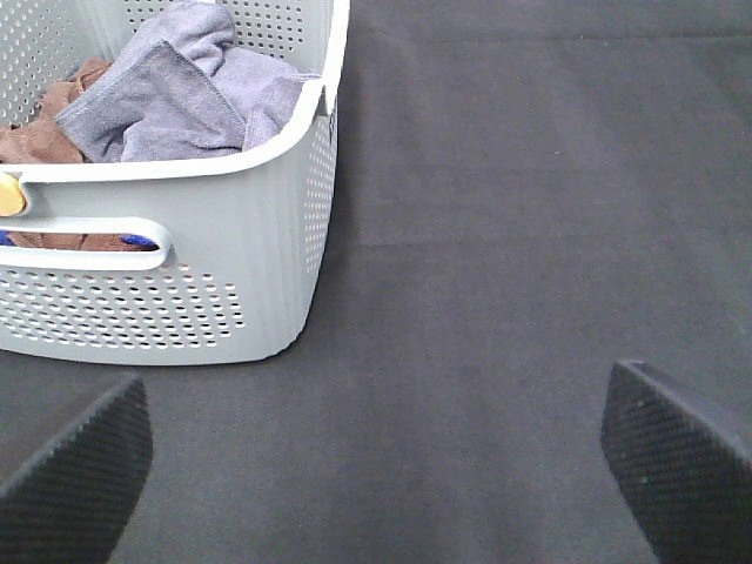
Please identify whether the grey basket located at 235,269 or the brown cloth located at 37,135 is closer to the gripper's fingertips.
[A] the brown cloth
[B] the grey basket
B
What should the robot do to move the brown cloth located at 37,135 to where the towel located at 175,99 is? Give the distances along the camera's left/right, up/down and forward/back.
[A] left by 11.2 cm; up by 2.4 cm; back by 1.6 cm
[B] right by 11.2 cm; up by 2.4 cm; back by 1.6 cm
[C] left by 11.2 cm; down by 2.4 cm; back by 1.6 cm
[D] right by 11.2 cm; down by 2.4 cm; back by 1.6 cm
B
